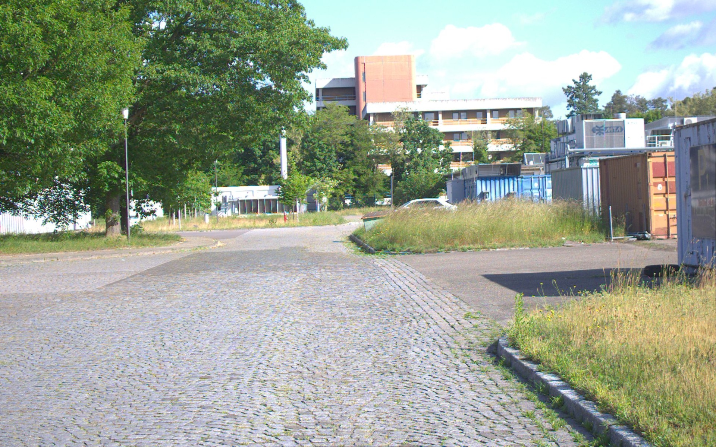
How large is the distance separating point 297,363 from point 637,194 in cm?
2963

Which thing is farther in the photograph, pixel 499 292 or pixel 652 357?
pixel 499 292

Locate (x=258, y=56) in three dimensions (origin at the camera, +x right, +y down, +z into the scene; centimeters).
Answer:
(-385, -645, 5088)

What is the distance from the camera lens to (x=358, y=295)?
2067 cm

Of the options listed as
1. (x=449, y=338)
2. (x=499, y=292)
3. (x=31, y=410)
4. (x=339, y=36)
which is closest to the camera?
(x=31, y=410)

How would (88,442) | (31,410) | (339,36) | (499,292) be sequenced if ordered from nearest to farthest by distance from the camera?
(88,442)
(31,410)
(499,292)
(339,36)

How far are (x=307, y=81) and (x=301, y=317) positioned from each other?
1658 inches

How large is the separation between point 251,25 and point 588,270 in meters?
29.3

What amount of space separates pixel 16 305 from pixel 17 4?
20632mm

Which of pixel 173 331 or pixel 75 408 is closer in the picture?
pixel 75 408

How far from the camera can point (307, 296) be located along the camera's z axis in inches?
804

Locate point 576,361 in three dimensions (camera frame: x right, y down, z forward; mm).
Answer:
(1781, 1146, 10300)

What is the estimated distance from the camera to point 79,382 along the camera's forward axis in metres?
10.8

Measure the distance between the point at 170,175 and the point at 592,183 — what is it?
21.0 meters

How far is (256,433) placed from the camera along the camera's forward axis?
8352mm

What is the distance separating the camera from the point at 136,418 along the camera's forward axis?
9.15 meters

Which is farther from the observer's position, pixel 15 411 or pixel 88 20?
pixel 88 20

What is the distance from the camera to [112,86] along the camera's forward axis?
40.3 metres

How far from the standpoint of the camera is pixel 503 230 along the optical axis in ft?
122

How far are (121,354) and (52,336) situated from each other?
7.91ft

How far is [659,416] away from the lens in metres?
7.79

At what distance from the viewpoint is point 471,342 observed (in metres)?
14.0

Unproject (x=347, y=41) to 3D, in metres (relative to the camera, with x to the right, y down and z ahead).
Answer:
(-0.32, -6.98, 50.39)
